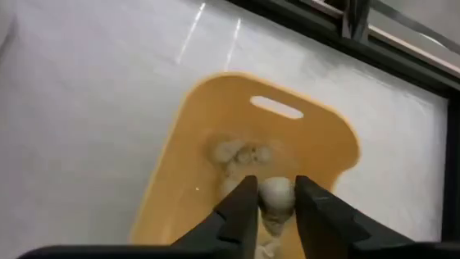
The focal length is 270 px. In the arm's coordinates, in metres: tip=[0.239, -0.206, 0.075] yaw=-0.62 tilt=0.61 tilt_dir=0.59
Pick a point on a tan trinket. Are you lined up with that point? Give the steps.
Tan trinket: at (275, 199)
Going straight down, the gripper lands at: (281, 191)
Gap right in the picture ≈ -0.005 m
Gap up in the picture ≈ -0.003 m
Picture right, in the arm's axes = (cos(yaw), sin(yaw)) = (cos(-0.62), sin(-0.62)) = (0.814, -0.581)
Picture up, in the arm's axes = (-sin(yaw), cos(yaw)) = (0.581, 0.814)
Move = gap right · picture right + gap up · picture up = -0.005 · (0.814, -0.581) + (-0.003) · (0.581, 0.814) = (-0.006, 0.000) m
Target = tip + move = (0.239, -0.206) + (-0.006, 0.000) = (0.233, -0.206) m
Distance to move = √((-0.006)² + 0.000²) = 0.006 m
Lined up (within 0.02 m)? 0.006 < 0.02, so yes
